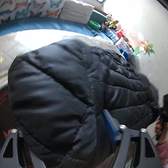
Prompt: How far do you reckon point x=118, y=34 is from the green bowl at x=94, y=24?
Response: Around 60.3 cm, point to point.

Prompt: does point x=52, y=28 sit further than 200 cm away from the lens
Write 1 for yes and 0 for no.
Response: 0

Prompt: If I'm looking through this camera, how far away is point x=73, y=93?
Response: 9.0 cm or so.

